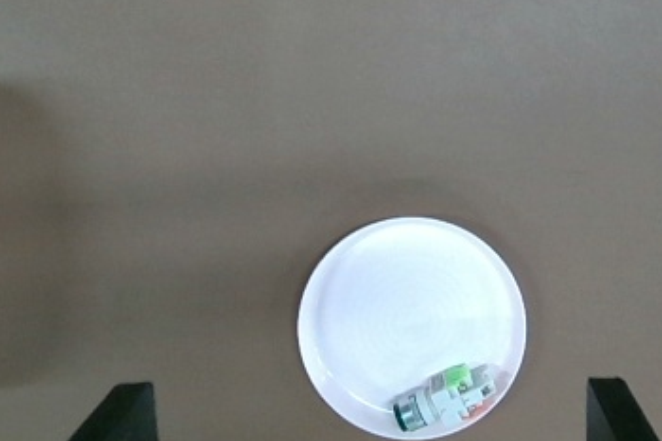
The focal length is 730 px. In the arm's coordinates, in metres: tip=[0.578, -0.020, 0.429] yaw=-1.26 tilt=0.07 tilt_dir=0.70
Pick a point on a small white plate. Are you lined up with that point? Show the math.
Small white plate: pixel (409, 299)
Going straight down, the gripper lands at: (416, 173)
Error right in the picture ≈ -0.007 m
Error up in the picture ≈ -0.105 m
Picture right, in the arm's axes = (cos(yaw), sin(yaw)) = (cos(-1.26), sin(-1.26)) = (0.306, -0.952)
Picture up, in the arm's axes = (-sin(yaw), cos(yaw)) = (0.952, 0.306)
Move = error right · picture right + error up · picture up = -0.007 · (0.306, -0.952) + (-0.105) · (0.952, 0.306) = (-0.102, -0.025) m
Target = tip + move = (0.578, -0.020) + (-0.102, -0.025) = (0.476, -0.045) m
Length of the move = √((-0.102)² + (-0.025)²) = 0.105 m
Lined up (within 0.02 m)? 0.105 ≥ 0.02, so no
